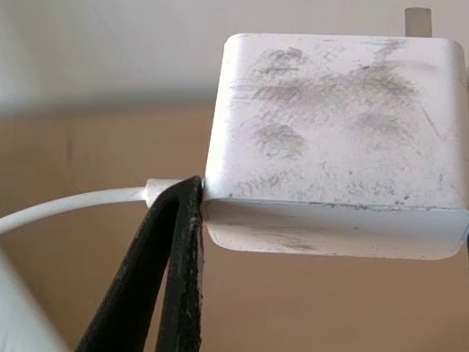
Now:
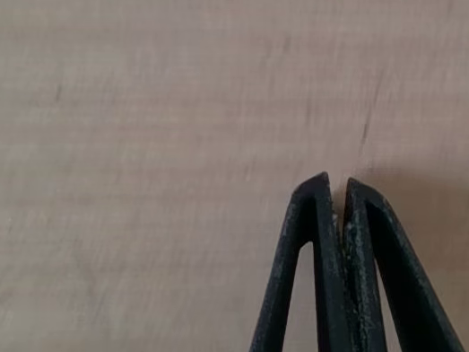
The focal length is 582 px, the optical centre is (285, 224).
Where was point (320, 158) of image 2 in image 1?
out of view
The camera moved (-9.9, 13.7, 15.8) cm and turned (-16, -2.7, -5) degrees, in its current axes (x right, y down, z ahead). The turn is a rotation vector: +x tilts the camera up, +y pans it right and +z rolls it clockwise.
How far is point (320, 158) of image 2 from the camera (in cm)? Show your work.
In image 1: out of view, so can't triangulate
Depth by eye ≈ 15.2 cm
